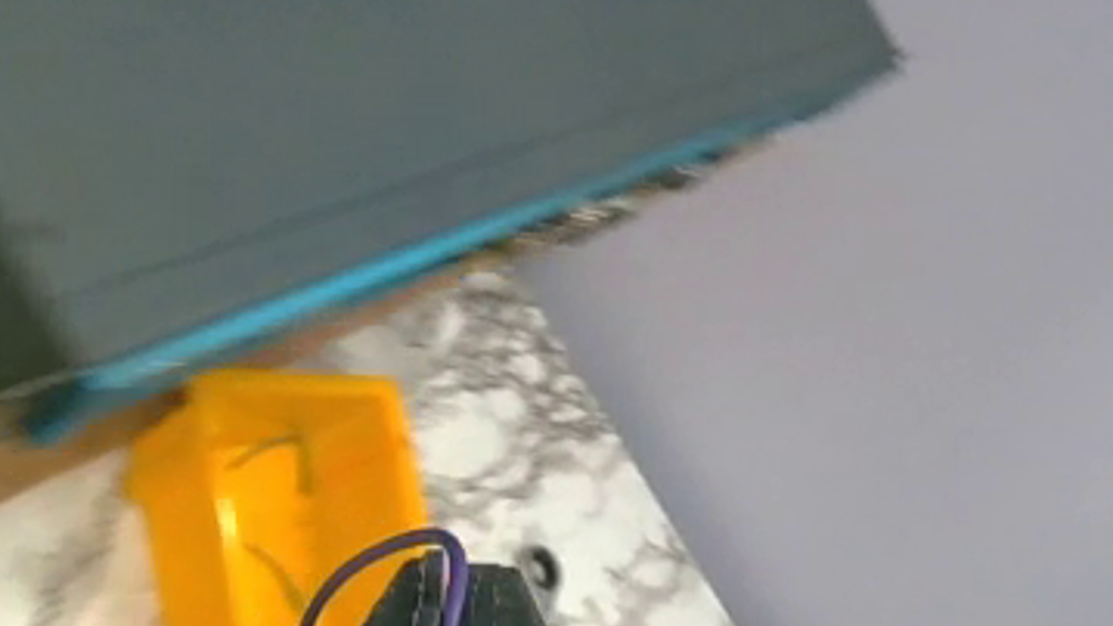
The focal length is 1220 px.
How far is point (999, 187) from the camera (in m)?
0.693
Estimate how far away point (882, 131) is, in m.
0.713
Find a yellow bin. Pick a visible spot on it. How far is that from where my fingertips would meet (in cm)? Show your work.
Where the fingertips would meet: pixel (464, 592), depth ≈ 14.9 cm
Yellow bin: pixel (277, 472), depth ≈ 63.8 cm
Ahead = object depth - fingertip depth = 63.8 - 14.9 = 48.9 cm
Right of the fingertips ≈ -11.9 cm
Down from the fingertips ≈ -0.1 cm
Distance = √(ahead² + right² + down²) = √(48.9² + (-11.9)² + (-0.1)²) = 50.3 cm
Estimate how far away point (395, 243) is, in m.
0.305
